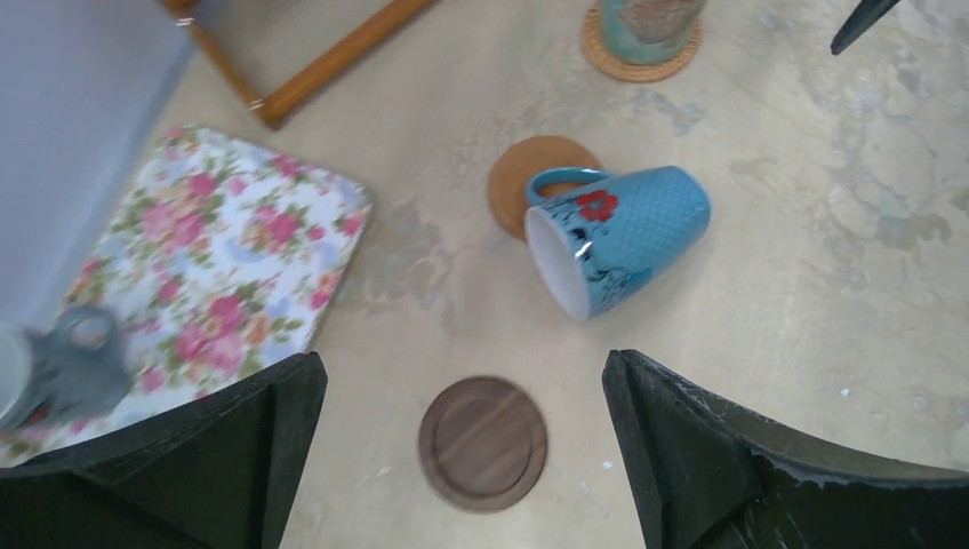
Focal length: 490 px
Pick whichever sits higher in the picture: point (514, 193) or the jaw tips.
Point (514, 193).

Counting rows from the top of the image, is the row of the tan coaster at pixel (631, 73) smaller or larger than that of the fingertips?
Smaller.

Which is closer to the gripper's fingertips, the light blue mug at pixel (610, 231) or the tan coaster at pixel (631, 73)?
The light blue mug.

